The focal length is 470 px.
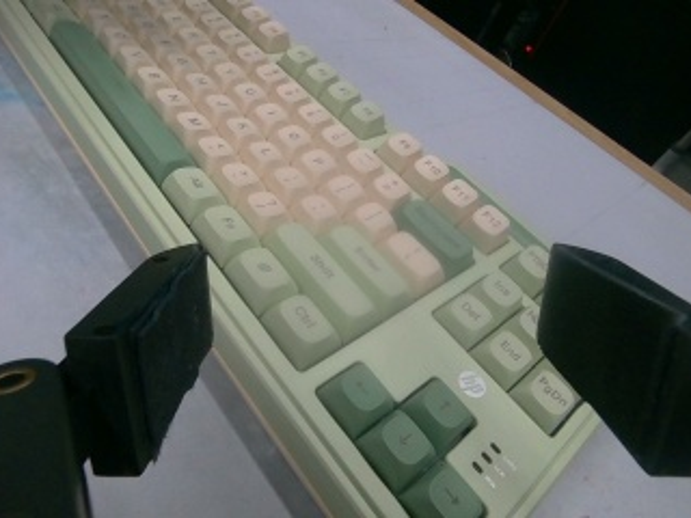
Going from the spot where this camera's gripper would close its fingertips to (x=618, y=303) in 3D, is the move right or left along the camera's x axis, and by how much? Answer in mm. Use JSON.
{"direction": "right", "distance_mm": 40}

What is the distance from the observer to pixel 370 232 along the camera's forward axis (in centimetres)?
19.0

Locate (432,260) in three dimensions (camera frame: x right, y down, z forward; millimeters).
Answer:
(35, 0, 186)

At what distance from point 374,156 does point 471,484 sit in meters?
0.14

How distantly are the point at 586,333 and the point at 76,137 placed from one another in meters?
0.21

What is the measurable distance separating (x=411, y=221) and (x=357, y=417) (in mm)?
90

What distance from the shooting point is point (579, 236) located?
300 millimetres

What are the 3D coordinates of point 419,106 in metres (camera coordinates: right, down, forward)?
(0.056, -0.115, 0.355)

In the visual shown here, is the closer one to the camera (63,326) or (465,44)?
(63,326)

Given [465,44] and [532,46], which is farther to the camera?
[532,46]

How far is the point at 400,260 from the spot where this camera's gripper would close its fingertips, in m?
0.07

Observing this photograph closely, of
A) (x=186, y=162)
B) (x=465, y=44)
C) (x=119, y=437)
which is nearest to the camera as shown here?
(x=119, y=437)

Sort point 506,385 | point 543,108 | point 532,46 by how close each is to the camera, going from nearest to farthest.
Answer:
1. point 506,385
2. point 543,108
3. point 532,46

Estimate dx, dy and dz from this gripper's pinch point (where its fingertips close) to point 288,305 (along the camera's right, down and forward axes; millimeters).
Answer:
(-26, 7, 41)

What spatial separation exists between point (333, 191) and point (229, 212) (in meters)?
0.05

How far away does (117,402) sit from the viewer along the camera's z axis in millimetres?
66

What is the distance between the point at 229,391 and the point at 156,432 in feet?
0.28

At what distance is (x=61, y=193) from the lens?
0.627 ft

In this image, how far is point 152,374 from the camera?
7.2 cm

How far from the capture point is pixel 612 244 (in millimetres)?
306

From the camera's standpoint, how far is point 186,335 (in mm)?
87

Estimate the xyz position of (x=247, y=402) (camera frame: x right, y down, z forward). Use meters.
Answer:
(-0.033, 0.048, 0.156)

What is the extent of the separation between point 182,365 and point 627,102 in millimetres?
1834

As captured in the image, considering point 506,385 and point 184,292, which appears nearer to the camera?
point 184,292

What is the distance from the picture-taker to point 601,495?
0.18 m

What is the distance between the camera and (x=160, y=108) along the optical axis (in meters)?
0.21

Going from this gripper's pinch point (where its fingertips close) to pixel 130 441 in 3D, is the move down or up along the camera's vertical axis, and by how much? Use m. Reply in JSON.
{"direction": "down", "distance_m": 0.018}
